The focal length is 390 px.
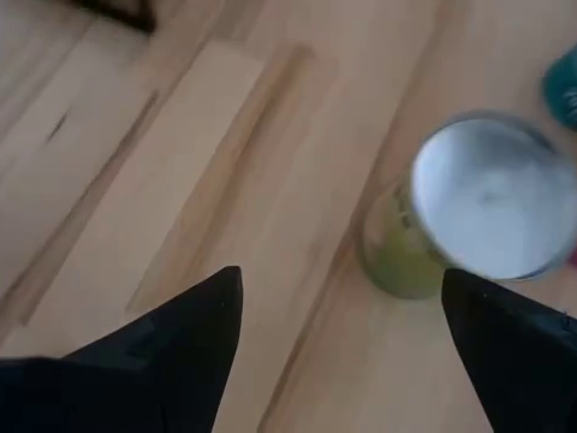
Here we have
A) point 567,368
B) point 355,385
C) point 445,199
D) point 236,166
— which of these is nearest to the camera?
point 567,368

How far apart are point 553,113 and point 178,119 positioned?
0.870ft

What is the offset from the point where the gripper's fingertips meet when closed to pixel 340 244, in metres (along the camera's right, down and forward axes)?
(0.016, -0.002, 0.135)

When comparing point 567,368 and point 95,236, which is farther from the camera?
point 95,236

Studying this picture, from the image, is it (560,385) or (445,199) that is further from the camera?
(445,199)

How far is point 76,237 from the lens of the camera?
0.233 m

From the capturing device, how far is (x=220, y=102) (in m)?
0.261

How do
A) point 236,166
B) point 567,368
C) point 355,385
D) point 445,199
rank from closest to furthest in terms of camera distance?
1. point 567,368
2. point 445,199
3. point 355,385
4. point 236,166

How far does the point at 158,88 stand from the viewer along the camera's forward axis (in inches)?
10.23

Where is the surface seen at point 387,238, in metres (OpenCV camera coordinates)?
(0.050, 0.011, 0.192)

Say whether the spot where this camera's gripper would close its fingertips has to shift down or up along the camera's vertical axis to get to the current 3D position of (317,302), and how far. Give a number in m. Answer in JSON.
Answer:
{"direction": "down", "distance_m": 0.032}

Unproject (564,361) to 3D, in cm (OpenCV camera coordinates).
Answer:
(4.4, 2.3, 5.9)

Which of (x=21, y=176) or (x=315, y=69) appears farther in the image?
(x=315, y=69)

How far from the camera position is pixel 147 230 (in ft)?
0.778

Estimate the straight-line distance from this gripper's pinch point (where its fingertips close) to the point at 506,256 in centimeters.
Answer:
7.5

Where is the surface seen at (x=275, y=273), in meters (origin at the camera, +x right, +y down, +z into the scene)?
(-0.007, 0.034, 0.236)

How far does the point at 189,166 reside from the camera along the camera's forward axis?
0.815 feet

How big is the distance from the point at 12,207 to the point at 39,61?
9.6 cm

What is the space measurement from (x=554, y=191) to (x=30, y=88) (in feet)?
0.968

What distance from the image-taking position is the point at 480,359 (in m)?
0.084

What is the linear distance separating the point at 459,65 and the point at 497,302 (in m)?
0.256

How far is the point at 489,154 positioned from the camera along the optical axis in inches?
6.02

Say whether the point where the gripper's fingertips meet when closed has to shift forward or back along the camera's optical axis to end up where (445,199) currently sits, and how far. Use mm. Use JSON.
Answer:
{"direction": "forward", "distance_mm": 41}

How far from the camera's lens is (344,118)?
10.41 inches

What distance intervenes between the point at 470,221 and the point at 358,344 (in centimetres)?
11.5

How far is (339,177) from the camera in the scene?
254 millimetres

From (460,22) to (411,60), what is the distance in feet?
0.188
